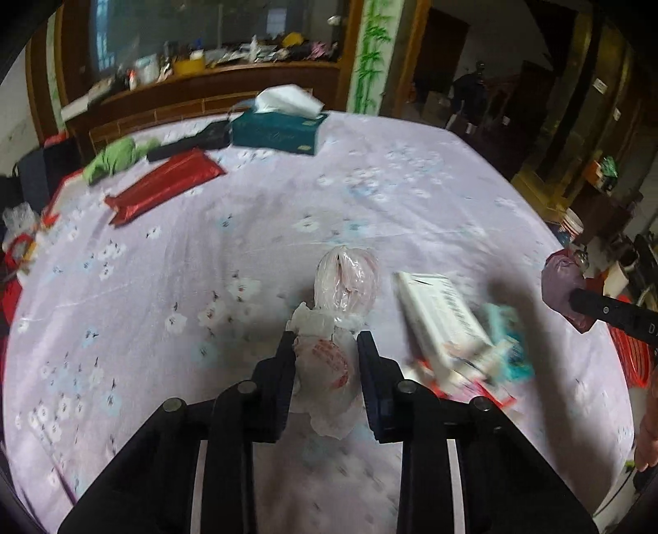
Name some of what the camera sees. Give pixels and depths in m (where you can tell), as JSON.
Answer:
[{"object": "white flat box", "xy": [440, 312], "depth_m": 0.187}, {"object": "red packet", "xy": [164, 184], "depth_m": 0.265}, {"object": "teal tissue box", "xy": [279, 131], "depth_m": 0.332}, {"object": "small turquoise pack", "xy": [509, 345], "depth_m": 0.130}, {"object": "green cloth", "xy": [119, 157]}, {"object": "crumpled clear plastic bag", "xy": [341, 295]}]

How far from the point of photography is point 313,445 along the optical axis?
0.141 m

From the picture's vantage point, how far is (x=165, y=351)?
0.164 meters

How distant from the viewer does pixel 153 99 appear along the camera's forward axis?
1.900 feet

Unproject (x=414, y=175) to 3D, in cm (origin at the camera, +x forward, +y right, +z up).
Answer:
(36.6, 13.9, 15.7)

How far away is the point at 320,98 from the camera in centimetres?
79.9

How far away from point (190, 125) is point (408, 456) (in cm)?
60.7

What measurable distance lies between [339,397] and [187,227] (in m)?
0.240

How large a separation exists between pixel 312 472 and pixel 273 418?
0.110 meters

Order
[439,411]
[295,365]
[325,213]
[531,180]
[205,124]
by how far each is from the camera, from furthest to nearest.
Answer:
1. [531,180]
2. [205,124]
3. [325,213]
4. [295,365]
5. [439,411]

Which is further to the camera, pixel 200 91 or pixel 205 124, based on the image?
pixel 200 91

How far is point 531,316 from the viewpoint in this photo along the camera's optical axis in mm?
222

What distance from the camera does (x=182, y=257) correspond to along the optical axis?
21.9 cm

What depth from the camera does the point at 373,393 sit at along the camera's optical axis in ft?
0.250

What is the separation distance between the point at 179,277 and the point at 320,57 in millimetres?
941

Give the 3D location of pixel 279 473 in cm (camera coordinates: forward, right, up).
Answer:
(12.5, -3.2, -13.1)

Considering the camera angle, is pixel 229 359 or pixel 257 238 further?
pixel 257 238

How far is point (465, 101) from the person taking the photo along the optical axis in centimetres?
218.0
